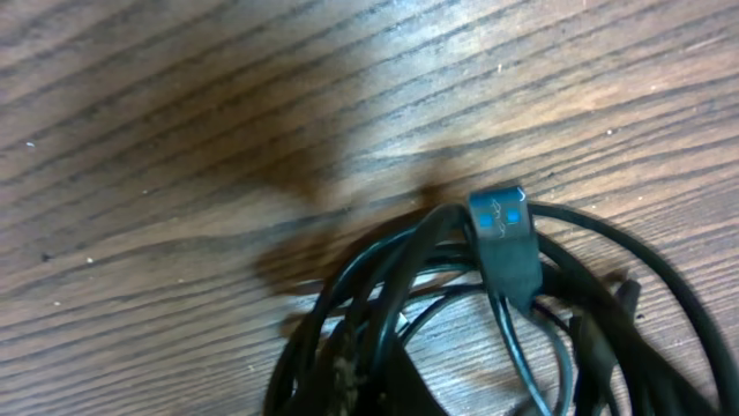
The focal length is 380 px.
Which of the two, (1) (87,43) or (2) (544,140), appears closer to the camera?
(1) (87,43)

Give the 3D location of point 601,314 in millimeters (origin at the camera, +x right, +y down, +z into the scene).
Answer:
(61, 28, 98)

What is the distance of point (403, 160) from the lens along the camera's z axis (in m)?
0.12

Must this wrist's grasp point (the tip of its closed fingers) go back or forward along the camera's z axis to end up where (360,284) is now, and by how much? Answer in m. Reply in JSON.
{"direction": "forward", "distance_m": 0.031}

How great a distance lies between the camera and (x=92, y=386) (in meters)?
0.13

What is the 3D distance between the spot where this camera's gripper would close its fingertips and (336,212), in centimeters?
4.2

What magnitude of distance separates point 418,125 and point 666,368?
0.09 metres

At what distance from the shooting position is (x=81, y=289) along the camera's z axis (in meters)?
0.12

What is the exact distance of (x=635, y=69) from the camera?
117 millimetres

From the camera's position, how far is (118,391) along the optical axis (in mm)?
134

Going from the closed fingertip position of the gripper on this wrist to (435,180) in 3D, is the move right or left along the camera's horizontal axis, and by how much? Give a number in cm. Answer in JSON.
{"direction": "right", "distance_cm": 2.2}

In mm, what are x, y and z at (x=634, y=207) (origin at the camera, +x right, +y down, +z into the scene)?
(98, 0, 138)

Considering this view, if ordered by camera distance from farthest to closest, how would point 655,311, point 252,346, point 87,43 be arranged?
point 655,311
point 252,346
point 87,43

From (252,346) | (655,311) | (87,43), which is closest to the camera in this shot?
(87,43)

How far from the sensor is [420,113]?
11.2cm

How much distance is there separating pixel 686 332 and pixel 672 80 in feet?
0.39

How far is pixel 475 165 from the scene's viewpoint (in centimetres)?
12.1

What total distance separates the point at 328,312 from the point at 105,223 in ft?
0.24

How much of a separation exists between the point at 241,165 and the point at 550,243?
3.93 inches

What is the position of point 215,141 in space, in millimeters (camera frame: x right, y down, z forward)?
(-44, -19, 106)

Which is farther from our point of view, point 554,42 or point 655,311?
point 655,311

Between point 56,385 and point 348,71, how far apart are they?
14.6cm

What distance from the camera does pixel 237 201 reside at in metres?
0.11

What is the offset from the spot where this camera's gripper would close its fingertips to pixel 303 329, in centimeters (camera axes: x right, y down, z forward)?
(-2.2, 0.6, 2.9)

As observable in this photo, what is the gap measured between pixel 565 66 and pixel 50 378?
0.20 metres

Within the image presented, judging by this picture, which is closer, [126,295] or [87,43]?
[87,43]

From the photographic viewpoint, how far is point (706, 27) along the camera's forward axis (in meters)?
0.12
